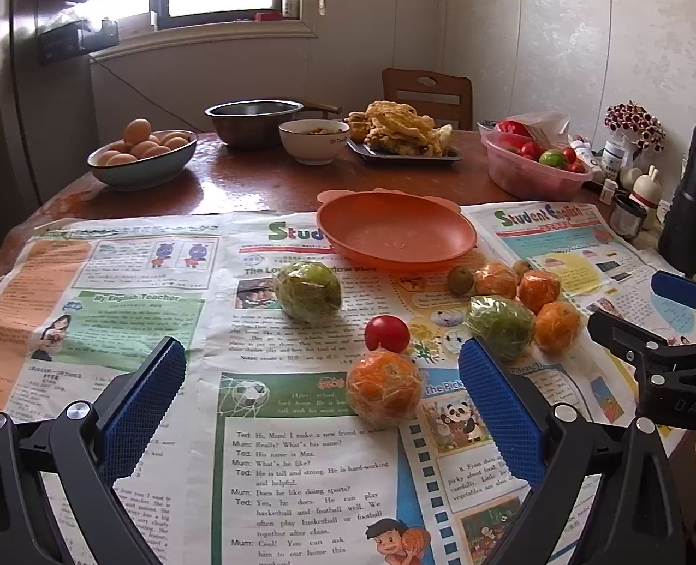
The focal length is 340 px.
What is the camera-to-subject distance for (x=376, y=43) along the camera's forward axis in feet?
3.845

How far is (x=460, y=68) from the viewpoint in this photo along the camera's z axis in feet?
3.958

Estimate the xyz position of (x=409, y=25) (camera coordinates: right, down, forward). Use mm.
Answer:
(303, -1127, 1157)

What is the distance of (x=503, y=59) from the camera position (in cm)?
98.5

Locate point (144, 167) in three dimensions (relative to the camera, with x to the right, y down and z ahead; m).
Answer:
(-0.274, -0.152, 0.374)

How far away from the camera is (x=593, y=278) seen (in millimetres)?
313

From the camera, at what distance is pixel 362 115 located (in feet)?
2.131

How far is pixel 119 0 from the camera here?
0.727 m

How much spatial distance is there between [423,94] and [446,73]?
10.28 inches

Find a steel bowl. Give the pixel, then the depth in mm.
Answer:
[253, 121], 507 mm

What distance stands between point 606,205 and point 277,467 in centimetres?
69.1

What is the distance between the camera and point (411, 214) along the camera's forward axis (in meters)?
0.366

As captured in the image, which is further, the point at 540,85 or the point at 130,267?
the point at 540,85

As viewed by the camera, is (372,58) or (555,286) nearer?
(555,286)

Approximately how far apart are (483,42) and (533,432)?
148.1 cm

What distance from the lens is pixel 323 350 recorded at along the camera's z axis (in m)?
0.224

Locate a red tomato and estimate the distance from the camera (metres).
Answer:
(386, 333), 0.213 metres

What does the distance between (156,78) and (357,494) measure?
1.381m

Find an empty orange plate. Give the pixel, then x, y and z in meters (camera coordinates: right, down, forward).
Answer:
[397,235], at (0.052, -0.048, 0.344)

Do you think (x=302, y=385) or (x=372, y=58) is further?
(x=372, y=58)

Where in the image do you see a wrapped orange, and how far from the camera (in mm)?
(385, 389), 169 mm
